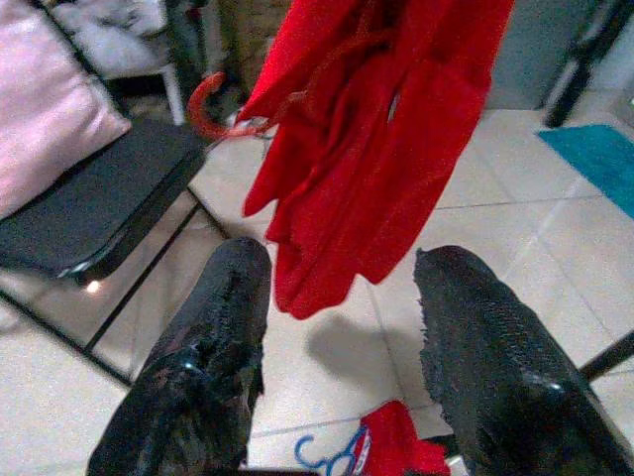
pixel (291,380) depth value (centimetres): 83.6
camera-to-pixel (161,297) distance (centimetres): 95.7
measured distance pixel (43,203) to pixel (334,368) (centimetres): 62.5
